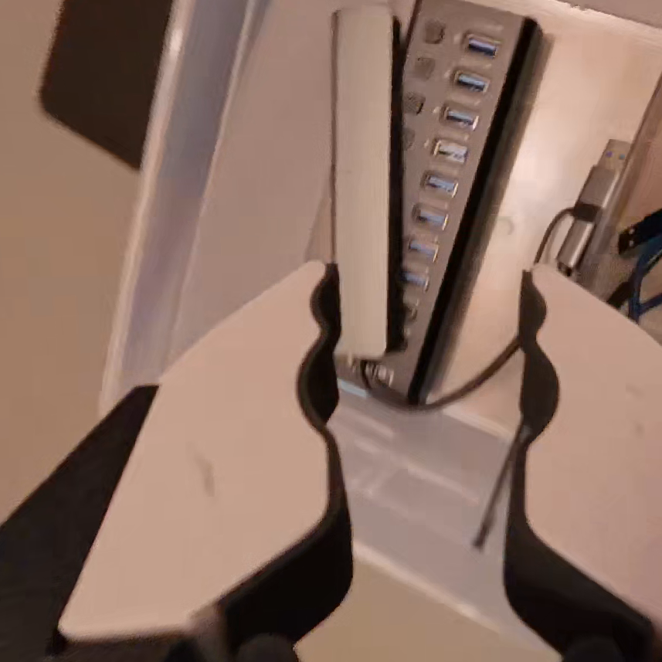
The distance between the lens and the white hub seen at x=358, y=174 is 25 cm.
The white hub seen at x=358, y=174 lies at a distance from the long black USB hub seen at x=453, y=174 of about 4 cm.
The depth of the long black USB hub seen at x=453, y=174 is 24 cm.
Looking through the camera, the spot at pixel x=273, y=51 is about 30 cm away.
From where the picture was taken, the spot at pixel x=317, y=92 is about 29 cm away.
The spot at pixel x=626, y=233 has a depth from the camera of 23 cm.
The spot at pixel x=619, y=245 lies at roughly 23 cm from the camera.
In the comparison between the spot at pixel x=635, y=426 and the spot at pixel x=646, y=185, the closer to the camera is the spot at pixel x=635, y=426.
